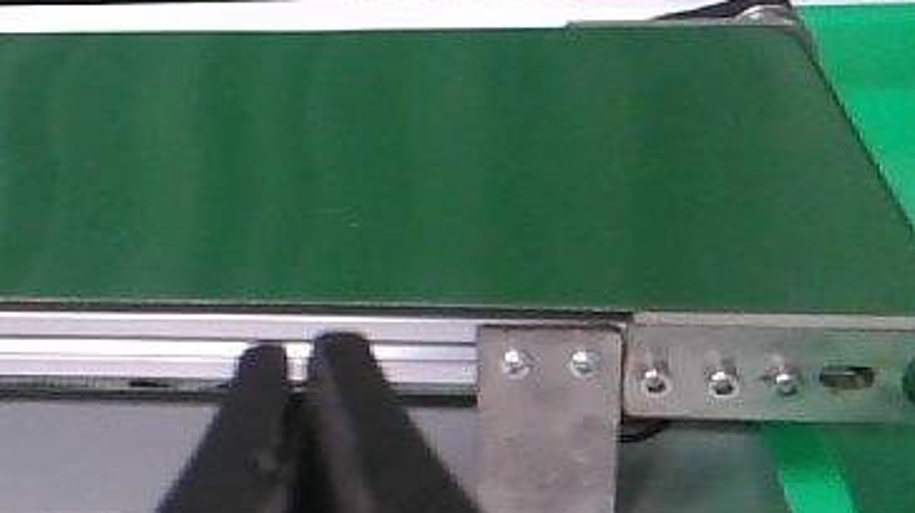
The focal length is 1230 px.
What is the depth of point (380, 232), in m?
0.316
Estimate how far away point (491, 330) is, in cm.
28.4
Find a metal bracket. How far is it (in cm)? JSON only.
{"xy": [544, 375], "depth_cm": 28.7}
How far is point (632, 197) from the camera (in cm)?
32.2
